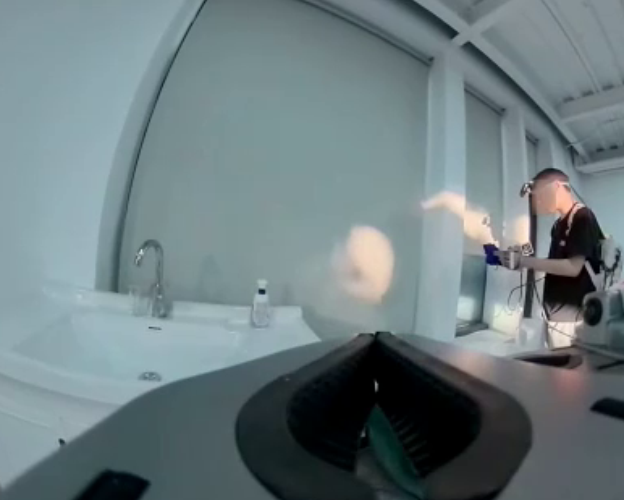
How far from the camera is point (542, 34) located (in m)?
0.90

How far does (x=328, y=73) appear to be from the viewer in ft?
3.77

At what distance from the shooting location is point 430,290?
131.3 centimetres

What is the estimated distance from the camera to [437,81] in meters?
1.30

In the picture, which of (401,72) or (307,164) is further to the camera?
(401,72)

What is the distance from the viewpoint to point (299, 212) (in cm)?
114.8

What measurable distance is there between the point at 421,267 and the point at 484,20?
176.2 centimetres

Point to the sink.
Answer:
[101,348]

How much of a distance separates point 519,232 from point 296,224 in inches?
72.75

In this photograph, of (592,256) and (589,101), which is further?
(589,101)

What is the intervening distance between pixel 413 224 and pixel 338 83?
3.064 ft

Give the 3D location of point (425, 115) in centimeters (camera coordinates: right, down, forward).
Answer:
(74.4, -92.3, 137.4)

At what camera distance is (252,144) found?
1.06m

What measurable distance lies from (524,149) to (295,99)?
6.641ft

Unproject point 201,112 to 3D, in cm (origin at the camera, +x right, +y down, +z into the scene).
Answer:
(-51.8, -58.8, 98.3)

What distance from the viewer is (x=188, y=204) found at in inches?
39.34

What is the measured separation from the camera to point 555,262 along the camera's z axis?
0.78 meters

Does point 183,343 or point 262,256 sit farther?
point 262,256

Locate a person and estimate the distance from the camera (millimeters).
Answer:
(563,256), 796 millimeters
